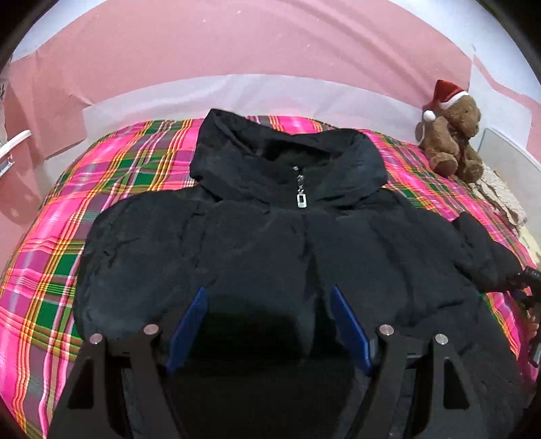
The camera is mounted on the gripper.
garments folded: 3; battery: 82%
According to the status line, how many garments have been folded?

3 garments

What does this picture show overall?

A black jacket is spread out on a colourful plaid cover, with a teddy bear in a Santa hat behind it and blue gripper fingers in the foreground.

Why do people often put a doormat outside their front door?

It lets people wipe dirt and water off their shoes before going inside.

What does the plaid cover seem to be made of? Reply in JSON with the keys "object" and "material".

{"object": "plaid cover", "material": "woven fabric"}

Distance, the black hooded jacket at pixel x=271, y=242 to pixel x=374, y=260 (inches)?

3.8 inches.

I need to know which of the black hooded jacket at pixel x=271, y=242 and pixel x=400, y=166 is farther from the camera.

Pixel x=400, y=166.

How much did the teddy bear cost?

The photo can't tell us what the teddy bear cost.

